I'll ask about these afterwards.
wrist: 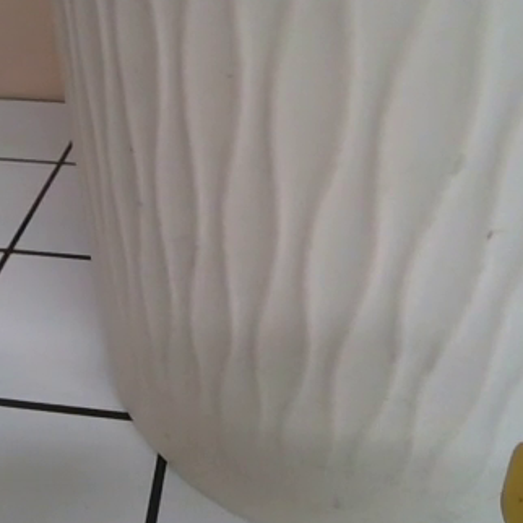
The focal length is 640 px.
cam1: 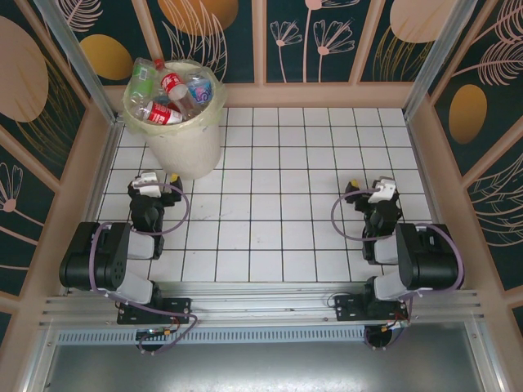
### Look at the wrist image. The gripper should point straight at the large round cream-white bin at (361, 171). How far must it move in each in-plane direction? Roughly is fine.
3 cm to the right, then 3 cm up

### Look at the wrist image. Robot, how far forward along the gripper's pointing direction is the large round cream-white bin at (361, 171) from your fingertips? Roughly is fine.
5 cm

